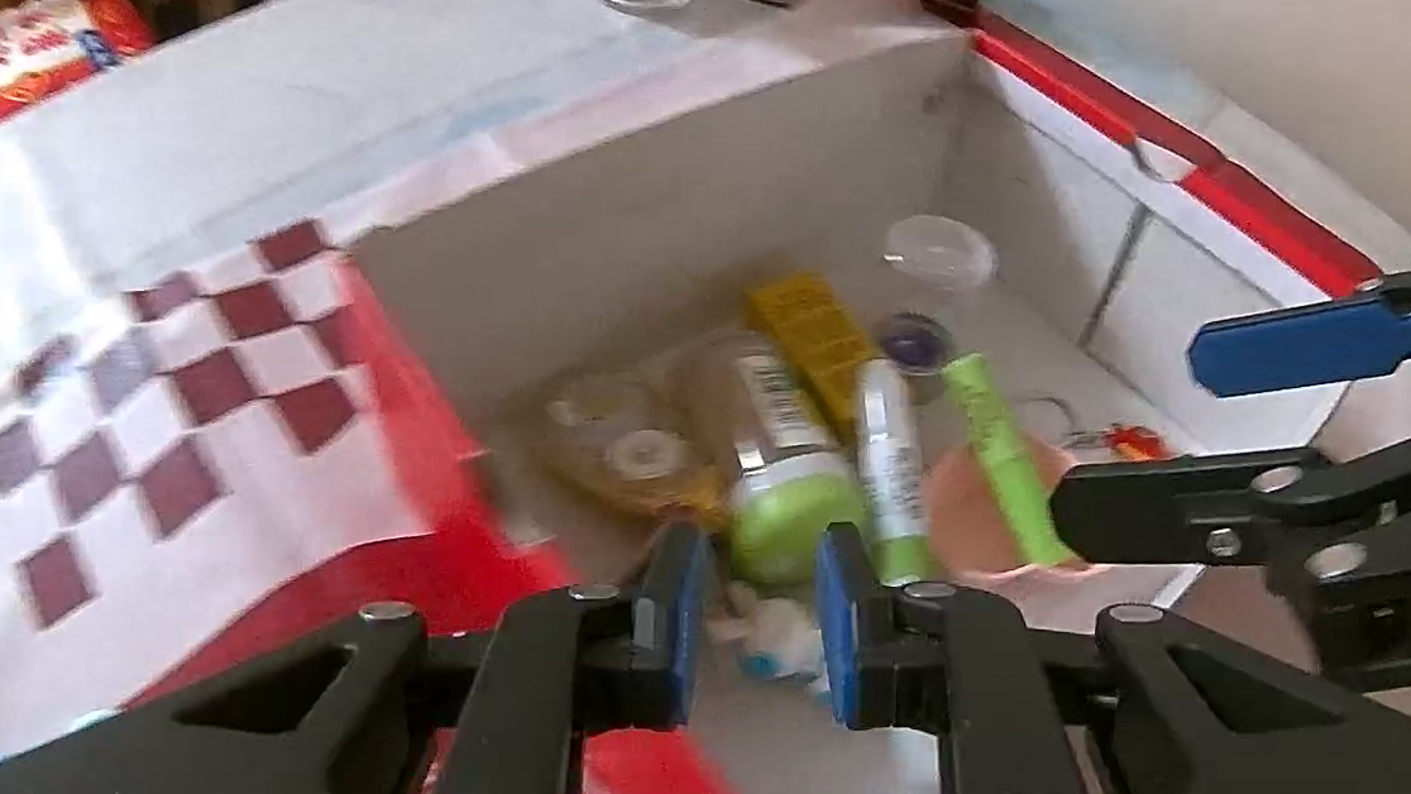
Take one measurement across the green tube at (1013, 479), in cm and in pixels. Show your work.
Real size ≈ 8.0 cm
Edge pixels: (958, 356), (1052, 564)
Apparent size = √((1052 − 958)² + (564 − 356)²) = 228 px
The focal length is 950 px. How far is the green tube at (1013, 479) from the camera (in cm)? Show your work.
Depth = focal length × real size / apparent size = 950 × 8.0 / 228 = 33.3 cm
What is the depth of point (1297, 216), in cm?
53.9
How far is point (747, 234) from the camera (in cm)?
36.7
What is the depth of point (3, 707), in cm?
22.5
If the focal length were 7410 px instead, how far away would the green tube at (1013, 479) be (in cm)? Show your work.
Depth = focal length × real size / apparent size = 7410 × 8.0 / 228 = 260.0 cm
